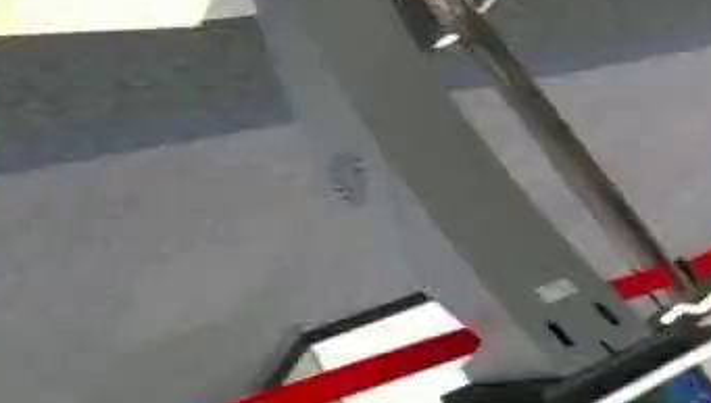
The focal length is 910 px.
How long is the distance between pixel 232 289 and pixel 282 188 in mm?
496

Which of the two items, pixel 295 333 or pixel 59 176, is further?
pixel 295 333

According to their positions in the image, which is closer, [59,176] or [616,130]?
[59,176]

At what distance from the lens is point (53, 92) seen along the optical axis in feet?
5.837

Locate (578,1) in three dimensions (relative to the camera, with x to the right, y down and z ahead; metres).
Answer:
(0.630, -0.561, 2.616)

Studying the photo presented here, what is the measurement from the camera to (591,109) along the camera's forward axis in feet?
10.755

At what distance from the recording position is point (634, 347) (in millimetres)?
1275

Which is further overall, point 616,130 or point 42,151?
point 616,130

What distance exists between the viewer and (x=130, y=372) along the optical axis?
2959 mm

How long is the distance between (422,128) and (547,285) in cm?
34.1

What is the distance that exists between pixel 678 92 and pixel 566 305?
253.1 centimetres

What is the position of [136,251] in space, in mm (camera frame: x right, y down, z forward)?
(-581, 136, 2394)

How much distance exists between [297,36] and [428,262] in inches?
18.72

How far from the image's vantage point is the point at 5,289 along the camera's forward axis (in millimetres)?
2209

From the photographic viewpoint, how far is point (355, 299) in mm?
3539

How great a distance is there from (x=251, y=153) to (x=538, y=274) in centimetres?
112.4

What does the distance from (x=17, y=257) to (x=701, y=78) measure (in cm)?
268.5

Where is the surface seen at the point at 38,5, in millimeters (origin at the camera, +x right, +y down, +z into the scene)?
(-181, -111, 528)

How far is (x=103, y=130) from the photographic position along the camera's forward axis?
194.1cm

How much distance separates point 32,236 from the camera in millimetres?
2096

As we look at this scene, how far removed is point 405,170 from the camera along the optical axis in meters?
1.435
